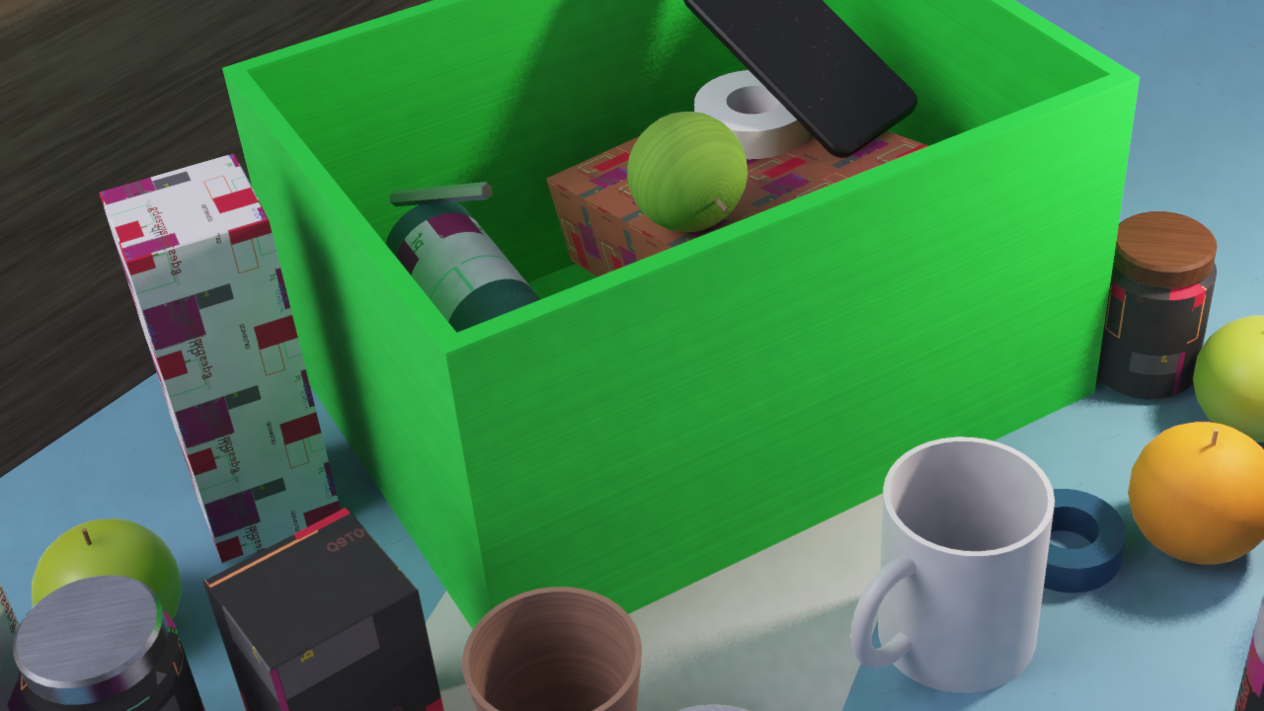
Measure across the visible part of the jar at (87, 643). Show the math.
Physical size ≈ 7.0 cm
Endpoints: (13, 643), (181, 643)
Apparent size = 181 - 13 = 168 px
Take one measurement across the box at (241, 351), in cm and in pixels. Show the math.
Physical size ≈ 7.3 cm
Endpoints: (159, 378), (297, 334)
Apparent size = √((297 - 159)² + (378 - 334)²) = 145 px
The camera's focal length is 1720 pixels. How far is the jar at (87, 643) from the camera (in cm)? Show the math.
Distance = focal length · physical size / apparent size = 1720 · 7.0 / 168 = 71.7 cm
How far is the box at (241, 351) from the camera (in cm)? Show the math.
Distance = focal length · physical size / apparent size = 1720 · 7.3 / 145 = 86.6 cm
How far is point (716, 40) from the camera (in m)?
1.124
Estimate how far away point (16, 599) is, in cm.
96.9
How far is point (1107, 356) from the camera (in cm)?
102.5
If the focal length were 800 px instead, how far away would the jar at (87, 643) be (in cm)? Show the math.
Distance = focal length · physical size / apparent size = 800 · 7.0 / 168 = 33.3 cm
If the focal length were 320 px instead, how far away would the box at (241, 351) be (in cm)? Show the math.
Distance = focal length · physical size / apparent size = 320 · 7.3 / 145 = 16.1 cm
